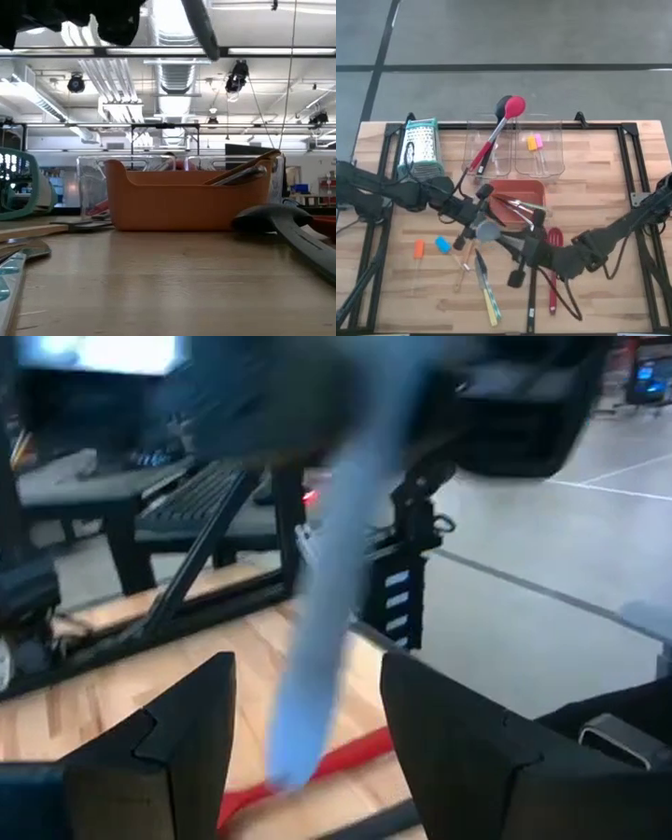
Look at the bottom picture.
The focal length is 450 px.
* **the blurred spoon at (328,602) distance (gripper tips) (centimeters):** 2
